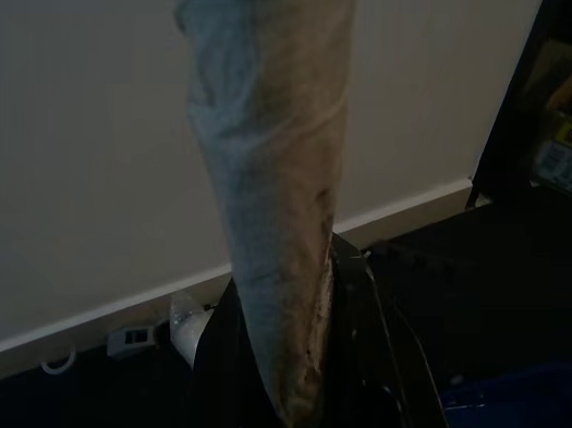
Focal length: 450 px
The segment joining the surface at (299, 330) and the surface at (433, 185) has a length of 79 cm.
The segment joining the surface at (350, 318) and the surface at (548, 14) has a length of 69 cm.
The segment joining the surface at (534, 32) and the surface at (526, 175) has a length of 35 cm.
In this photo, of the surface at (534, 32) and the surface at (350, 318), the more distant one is the surface at (534, 32).
